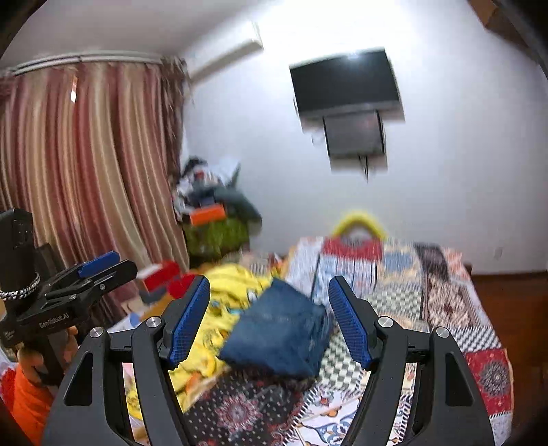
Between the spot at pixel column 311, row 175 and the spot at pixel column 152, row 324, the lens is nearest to the spot at pixel column 152, row 324.
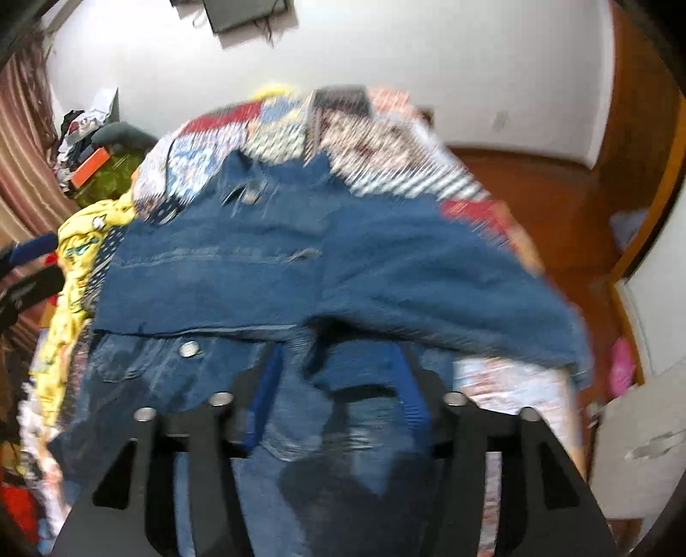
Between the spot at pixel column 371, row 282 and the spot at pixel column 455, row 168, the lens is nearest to the spot at pixel column 371, row 282.
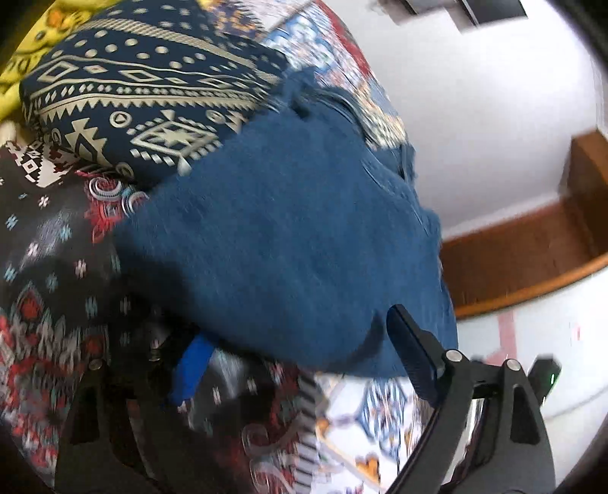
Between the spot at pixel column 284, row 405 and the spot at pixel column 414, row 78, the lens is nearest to the spot at pixel column 284, row 405.
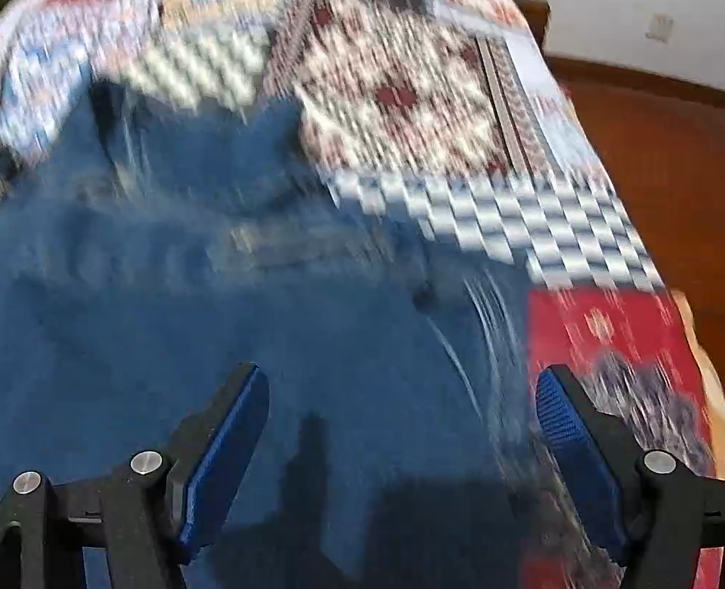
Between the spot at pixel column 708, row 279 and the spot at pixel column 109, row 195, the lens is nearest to the spot at pixel column 109, row 195.
